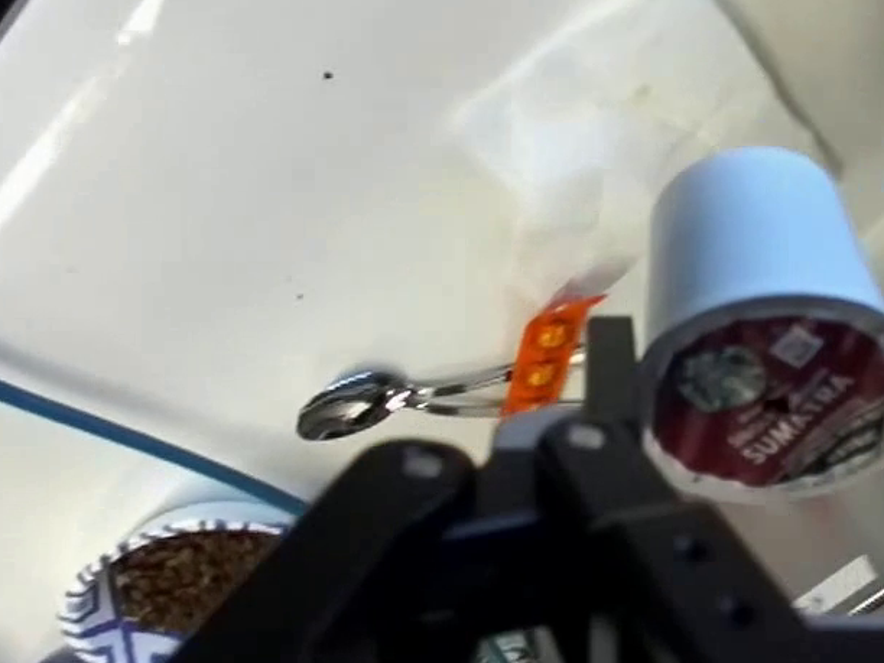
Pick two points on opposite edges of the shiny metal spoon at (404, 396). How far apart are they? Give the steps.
Actual size: about 10.2 cm
Opposite edges: (299, 411), (507, 382)
Size in pixels = sqrt((507 - 299)^2 + (411 - 382)^2) = 210 px
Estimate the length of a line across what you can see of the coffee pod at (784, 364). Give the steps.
Actual size: about 6.0 cm
Opposite edges: (768, 148), (795, 495)
Size in pixels = sqrt((795 - 768)^2 + (495 - 148)^2) = 348 px
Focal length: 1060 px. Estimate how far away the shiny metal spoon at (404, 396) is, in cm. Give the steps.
Depth = focal length * actual size / size in pixels = 1060 * 10.2 / 210 = 51.5 cm
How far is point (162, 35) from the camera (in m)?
0.395
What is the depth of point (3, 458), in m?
0.504
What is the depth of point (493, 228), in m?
0.481
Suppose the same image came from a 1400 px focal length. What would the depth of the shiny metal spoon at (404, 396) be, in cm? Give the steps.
Depth = focal length * actual size / size in pixels = 1400 * 10.2 / 210 = 68.0 cm
